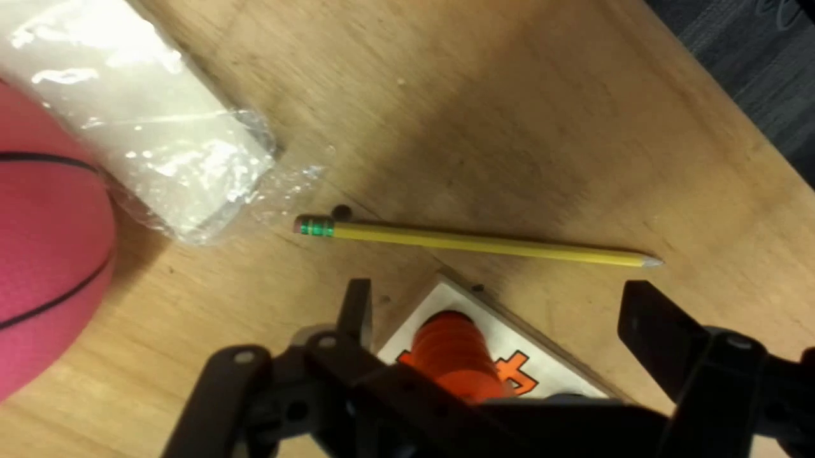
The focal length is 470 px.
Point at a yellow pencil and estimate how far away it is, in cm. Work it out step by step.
Pixel: (484, 243)
Edges: (294, 224), (662, 262)
Apparent span = √((662 − 294)² + (262 − 224)²) = 370 px
Actual span ≈ 18.3 cm
Depth = focal length × actual span / apparent span = 470 × 18.3 / 370 = 23.2 cm
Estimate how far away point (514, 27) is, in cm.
19.5
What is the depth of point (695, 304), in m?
0.252
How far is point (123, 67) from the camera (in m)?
0.165
